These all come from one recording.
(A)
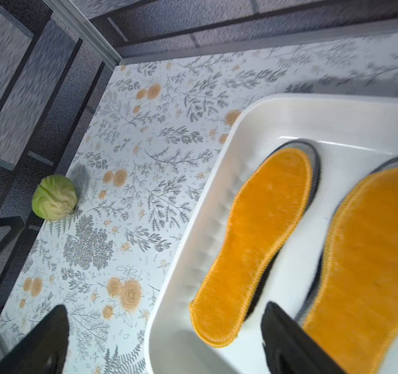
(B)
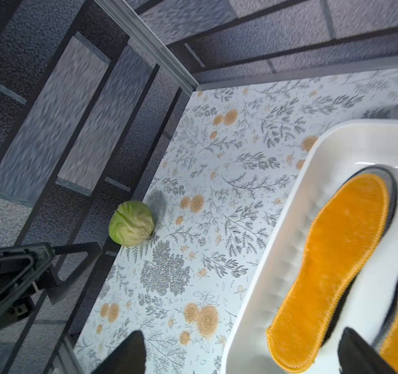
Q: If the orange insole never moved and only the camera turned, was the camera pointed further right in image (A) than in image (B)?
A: yes
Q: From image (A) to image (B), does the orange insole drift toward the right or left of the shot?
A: right
